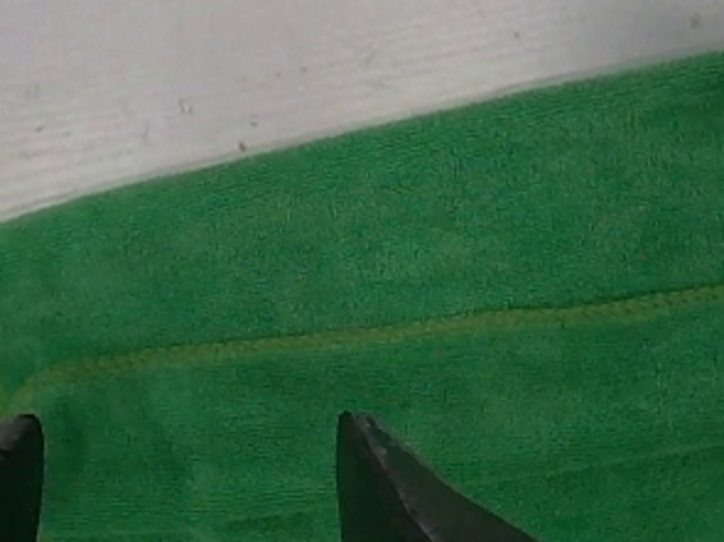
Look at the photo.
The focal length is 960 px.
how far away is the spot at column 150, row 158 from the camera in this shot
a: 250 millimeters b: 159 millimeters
a
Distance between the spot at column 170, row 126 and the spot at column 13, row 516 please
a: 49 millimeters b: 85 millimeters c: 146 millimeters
c
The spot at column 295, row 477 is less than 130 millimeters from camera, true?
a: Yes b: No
b
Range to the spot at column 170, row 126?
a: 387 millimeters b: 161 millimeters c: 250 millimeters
c
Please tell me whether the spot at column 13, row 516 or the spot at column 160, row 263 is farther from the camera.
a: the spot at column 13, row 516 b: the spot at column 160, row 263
b
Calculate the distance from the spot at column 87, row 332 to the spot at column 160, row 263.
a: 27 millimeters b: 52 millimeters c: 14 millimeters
a
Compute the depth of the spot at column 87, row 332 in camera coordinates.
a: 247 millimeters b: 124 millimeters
a
